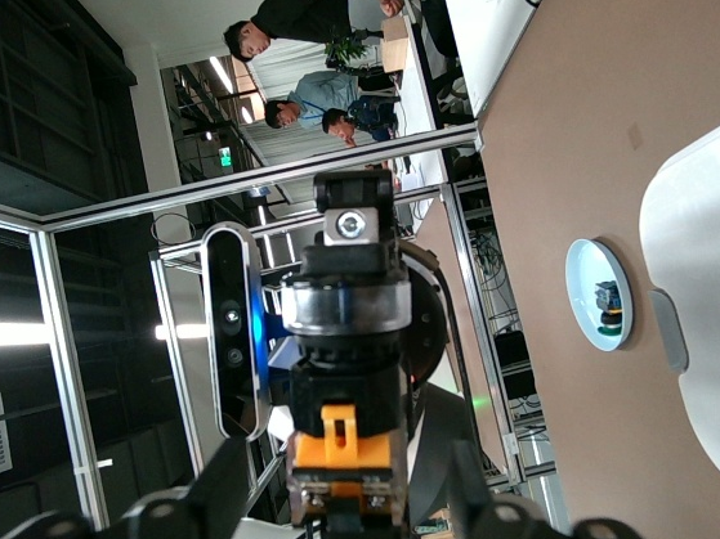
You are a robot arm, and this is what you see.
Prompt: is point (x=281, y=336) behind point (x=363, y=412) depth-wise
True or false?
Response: True

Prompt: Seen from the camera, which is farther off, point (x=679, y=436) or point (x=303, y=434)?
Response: Point (x=679, y=436)

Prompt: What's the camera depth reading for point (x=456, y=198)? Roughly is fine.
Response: Roughly 2010 millimeters

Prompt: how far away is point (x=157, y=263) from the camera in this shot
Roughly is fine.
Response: Roughly 2056 millimeters

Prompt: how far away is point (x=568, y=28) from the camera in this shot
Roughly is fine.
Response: Roughly 729 millimeters

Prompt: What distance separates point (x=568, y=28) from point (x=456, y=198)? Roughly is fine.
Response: Roughly 1286 millimeters

